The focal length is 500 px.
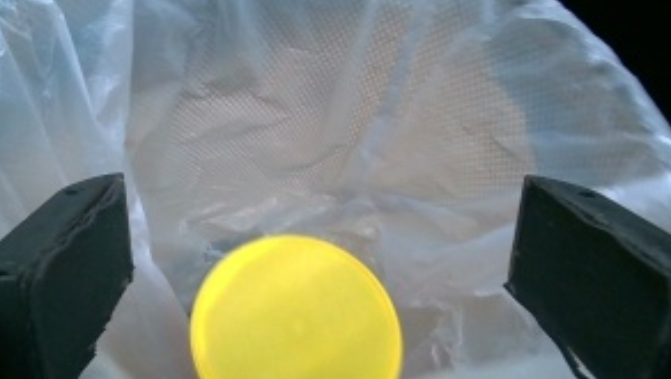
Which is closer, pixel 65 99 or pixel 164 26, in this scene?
pixel 65 99

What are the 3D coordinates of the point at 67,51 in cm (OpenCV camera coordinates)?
(-9.8, -5.1, 17.2)

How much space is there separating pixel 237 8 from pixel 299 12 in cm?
3.1

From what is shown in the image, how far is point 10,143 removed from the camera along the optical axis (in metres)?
0.151

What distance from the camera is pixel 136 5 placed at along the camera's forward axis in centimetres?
20.2

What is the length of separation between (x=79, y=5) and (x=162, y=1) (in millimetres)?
42

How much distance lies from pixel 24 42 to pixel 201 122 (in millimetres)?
114

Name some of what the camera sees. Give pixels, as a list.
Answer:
- yellow lid [297,338]

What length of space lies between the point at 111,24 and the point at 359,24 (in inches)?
4.59

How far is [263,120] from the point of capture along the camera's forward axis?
0.900 ft

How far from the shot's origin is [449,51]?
240 millimetres

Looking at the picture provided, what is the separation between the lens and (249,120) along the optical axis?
0.896ft

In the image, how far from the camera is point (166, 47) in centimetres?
22.8

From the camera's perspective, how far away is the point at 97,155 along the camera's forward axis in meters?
0.191

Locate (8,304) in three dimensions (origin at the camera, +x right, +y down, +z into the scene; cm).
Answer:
(-4.2, 1.5, 5.9)

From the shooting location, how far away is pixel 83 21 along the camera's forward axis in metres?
0.179
